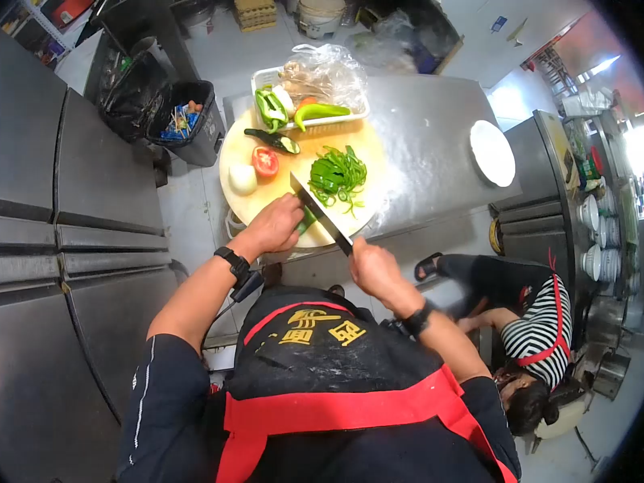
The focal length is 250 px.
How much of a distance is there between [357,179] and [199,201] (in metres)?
1.136

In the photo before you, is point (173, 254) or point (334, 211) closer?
point (334, 211)

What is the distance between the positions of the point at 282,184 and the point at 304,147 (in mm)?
107

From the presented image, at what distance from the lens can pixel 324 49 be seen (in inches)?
17.48

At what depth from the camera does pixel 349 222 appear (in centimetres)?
57.1

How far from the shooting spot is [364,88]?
51.1 centimetres

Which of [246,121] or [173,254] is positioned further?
[173,254]

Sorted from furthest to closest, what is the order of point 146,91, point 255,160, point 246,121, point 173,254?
point 173,254
point 146,91
point 246,121
point 255,160

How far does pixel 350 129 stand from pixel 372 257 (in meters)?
0.375

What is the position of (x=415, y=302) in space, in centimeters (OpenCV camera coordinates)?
(15.3, 9.7, 37.5)

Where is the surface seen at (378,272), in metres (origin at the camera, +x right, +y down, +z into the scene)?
(0.093, 0.050, 0.400)

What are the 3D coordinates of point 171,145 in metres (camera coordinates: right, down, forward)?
(-0.684, -0.452, 0.922)

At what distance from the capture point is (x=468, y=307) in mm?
1089

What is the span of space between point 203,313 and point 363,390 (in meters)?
0.245

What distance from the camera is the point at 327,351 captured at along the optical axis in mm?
305

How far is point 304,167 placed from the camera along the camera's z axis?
57.3cm

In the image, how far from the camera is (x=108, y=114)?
2.053 feet

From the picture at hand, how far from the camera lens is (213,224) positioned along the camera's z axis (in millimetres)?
1325

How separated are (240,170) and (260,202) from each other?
0.088 m

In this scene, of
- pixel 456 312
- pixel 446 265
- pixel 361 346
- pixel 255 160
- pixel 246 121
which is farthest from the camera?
pixel 446 265

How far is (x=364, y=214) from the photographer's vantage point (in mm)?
598

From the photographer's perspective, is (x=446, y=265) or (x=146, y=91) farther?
(x=446, y=265)

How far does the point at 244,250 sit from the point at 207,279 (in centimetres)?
8.8
